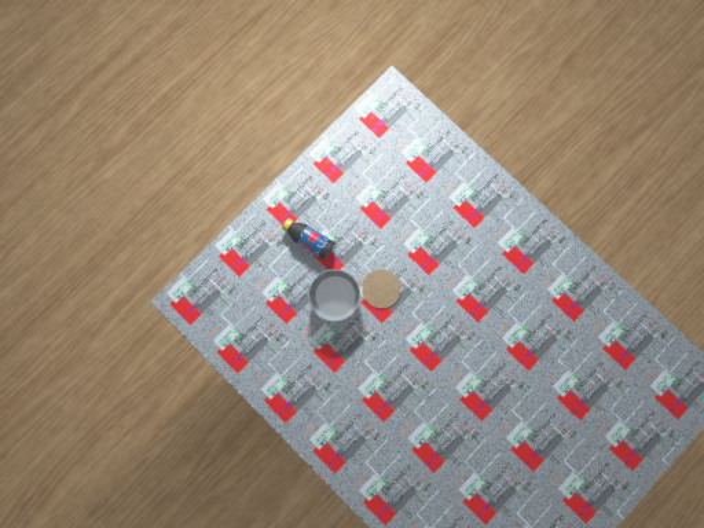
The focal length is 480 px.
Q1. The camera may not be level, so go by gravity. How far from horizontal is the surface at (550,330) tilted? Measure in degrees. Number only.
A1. 0

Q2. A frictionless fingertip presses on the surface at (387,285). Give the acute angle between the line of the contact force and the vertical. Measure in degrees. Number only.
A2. 0

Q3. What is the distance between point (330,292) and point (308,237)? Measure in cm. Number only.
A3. 14.3

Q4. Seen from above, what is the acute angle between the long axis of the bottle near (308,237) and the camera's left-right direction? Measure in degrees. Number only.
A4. 32

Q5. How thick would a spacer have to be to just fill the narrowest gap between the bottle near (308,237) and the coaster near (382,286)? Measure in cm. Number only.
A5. 10.5

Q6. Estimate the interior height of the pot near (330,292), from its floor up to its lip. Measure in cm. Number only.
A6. 5.8

